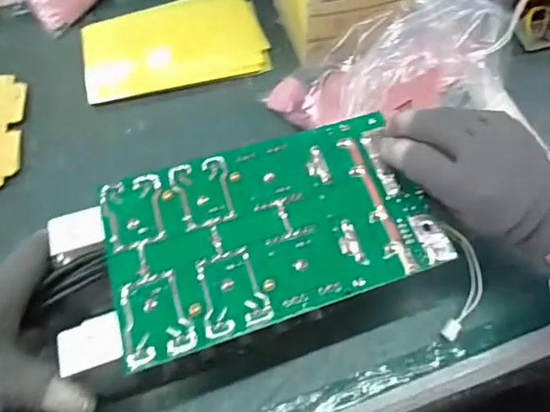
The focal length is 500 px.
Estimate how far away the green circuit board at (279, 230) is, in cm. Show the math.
Opposite edges: (56, 350), (433, 216)
Actual size ≈ 26.3 cm
Size in pixels = √((433 − 56)² + (350 − 216)²) = 400 px
Depth = focal length × actual size / size in pixels = 500 × 26.3 / 400 = 32.9 cm
